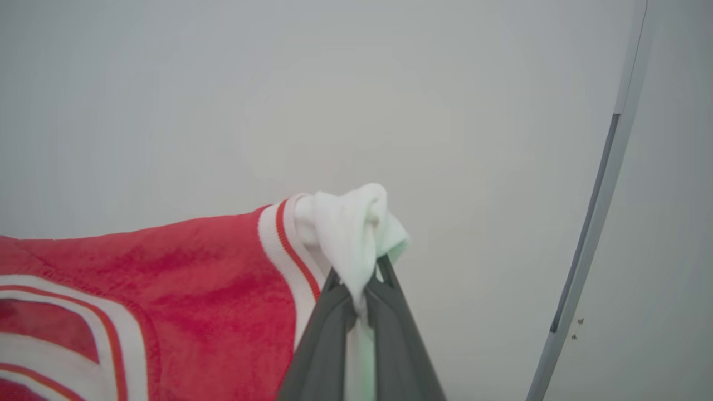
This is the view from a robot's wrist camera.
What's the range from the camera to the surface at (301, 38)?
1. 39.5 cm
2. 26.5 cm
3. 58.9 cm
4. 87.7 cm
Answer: 1
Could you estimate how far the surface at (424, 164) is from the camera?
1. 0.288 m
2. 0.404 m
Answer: 2
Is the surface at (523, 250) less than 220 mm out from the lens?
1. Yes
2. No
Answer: 2
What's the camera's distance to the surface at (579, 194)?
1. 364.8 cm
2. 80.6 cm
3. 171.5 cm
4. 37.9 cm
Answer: 4
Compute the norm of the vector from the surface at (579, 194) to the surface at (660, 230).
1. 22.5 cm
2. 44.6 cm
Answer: 1
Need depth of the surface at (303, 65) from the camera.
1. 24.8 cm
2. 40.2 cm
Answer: 2
